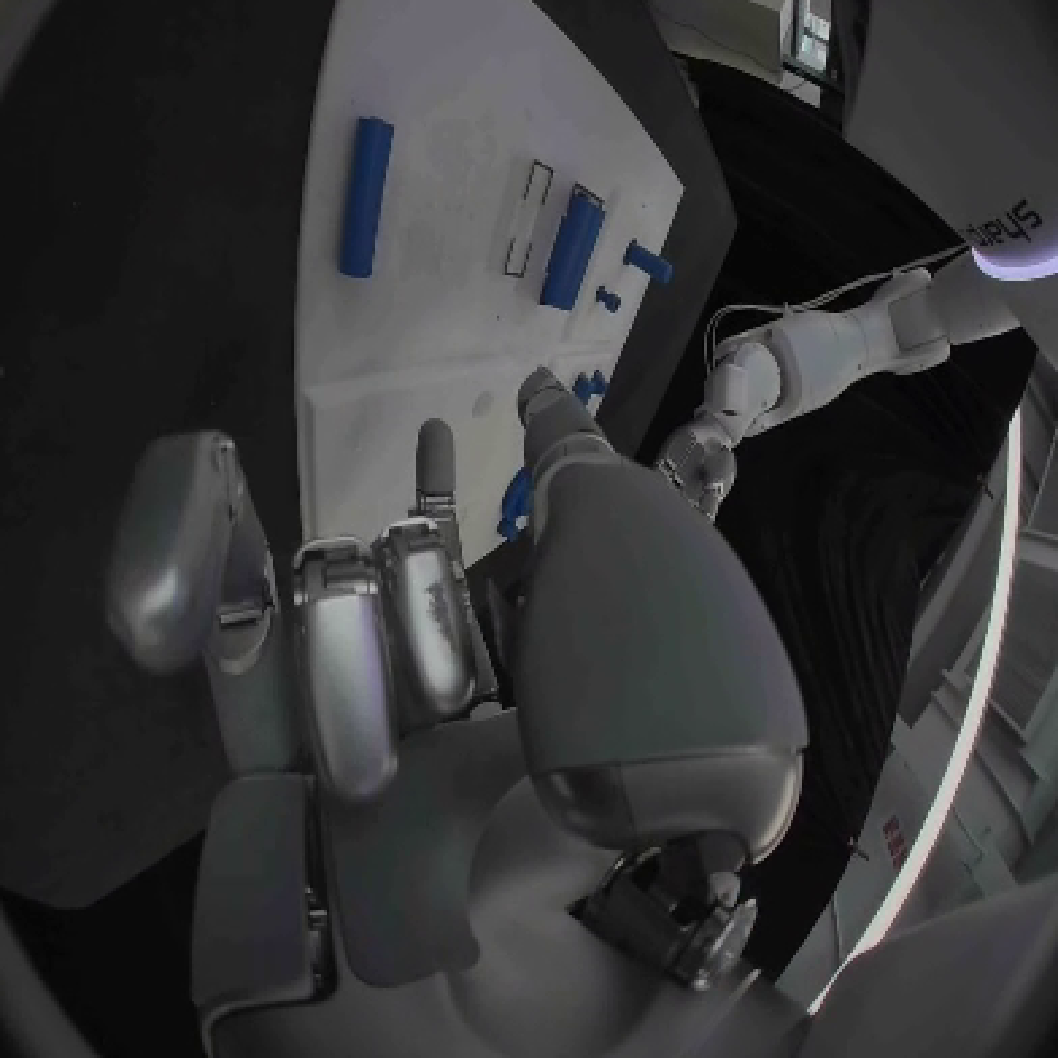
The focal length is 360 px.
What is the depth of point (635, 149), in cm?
22.8
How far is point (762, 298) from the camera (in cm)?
100.8
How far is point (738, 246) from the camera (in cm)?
103.0
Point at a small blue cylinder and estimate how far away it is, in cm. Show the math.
Location: (371, 160)
Opposite edges: (352, 277), (376, 119)
Span in the image = √((376 - 352)² + (277 - 119)²) = 160 px
True span ≈ 5.0 cm
Distance from the camera = focal length · true span / span in the image = 360 · 5.0 / 160 = 11.2 cm
